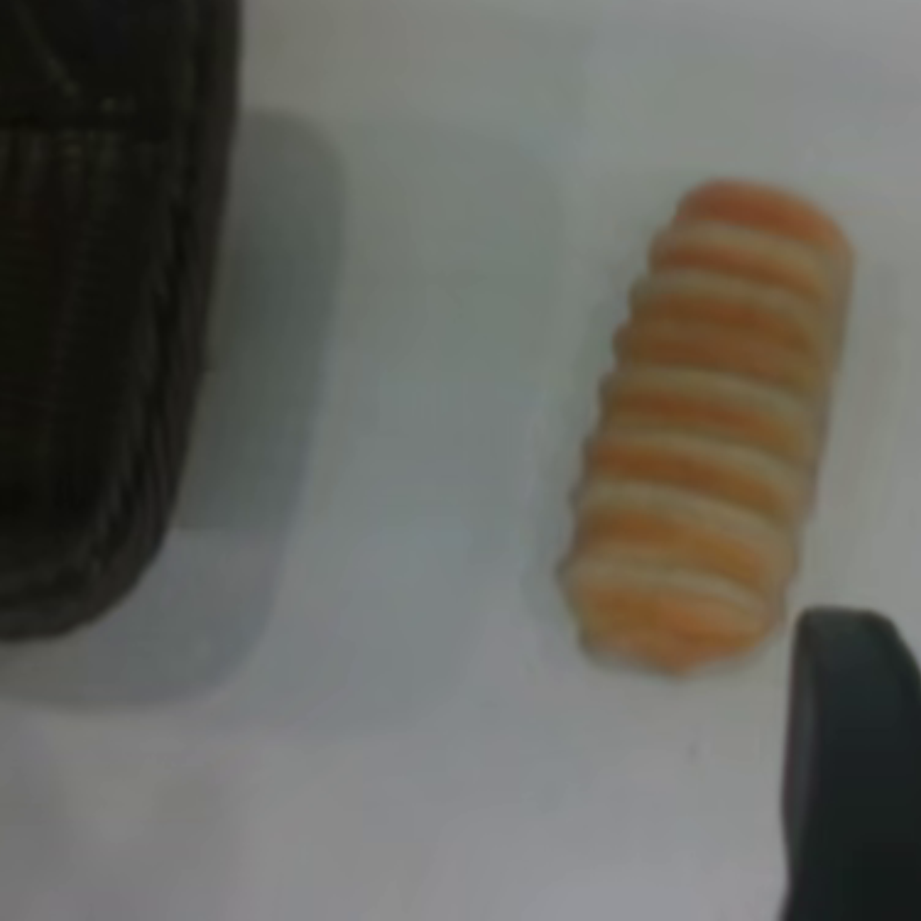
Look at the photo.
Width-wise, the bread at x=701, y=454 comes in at six centimetres.
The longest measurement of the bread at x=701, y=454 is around fourteen centimetres.
